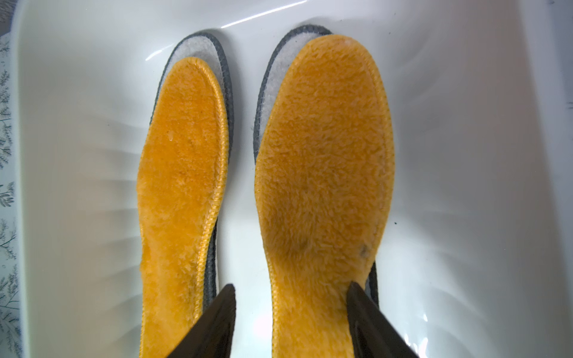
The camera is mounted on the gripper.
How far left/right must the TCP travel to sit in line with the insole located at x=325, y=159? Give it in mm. Looks like 19 mm to the right.
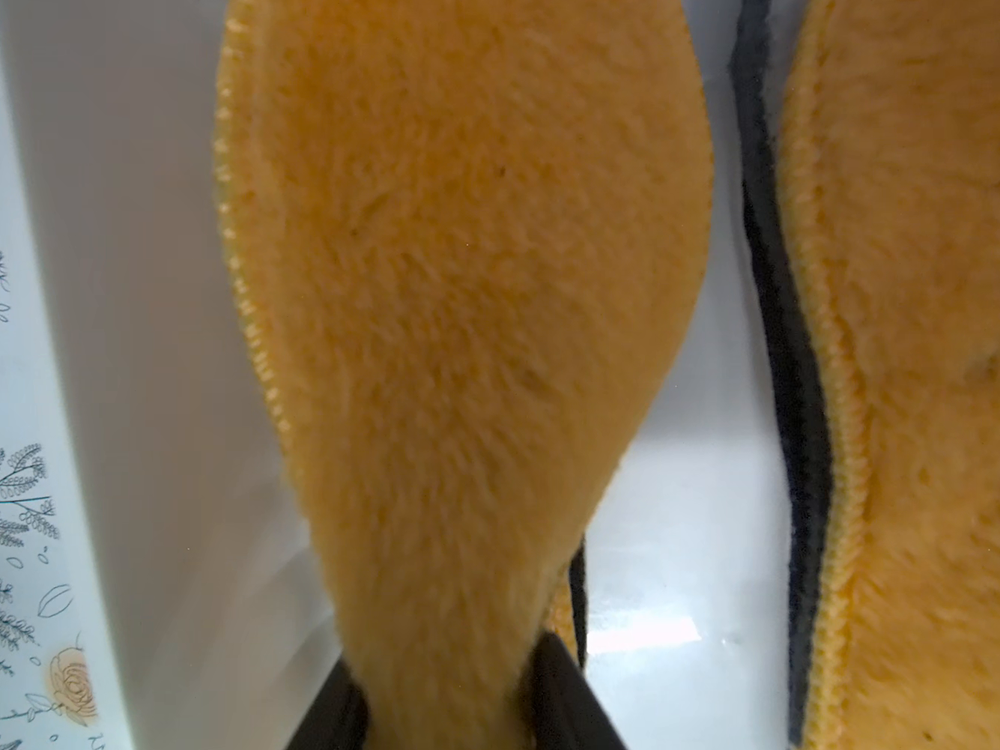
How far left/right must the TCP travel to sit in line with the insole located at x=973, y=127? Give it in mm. Looks like 93 mm to the right.
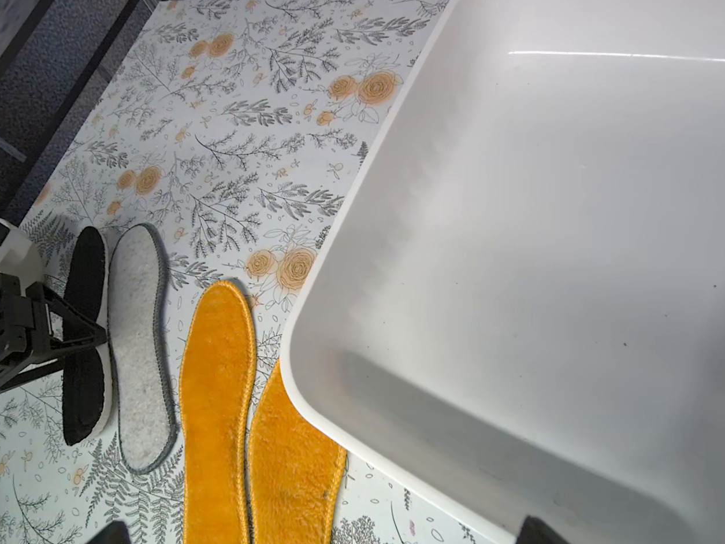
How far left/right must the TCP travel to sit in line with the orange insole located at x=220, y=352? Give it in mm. Looks like 90 mm to the left.
